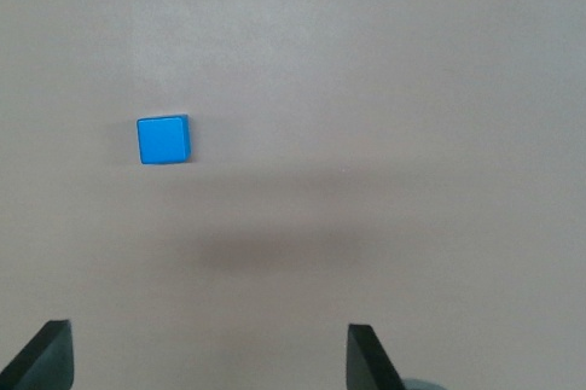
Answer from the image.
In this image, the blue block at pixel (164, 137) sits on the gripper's left.
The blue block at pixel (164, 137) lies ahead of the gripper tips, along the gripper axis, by 351 mm.
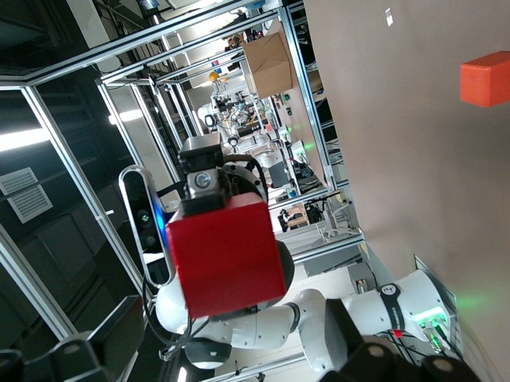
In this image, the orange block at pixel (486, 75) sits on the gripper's right.
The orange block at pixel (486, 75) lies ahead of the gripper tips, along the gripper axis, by 217 mm.
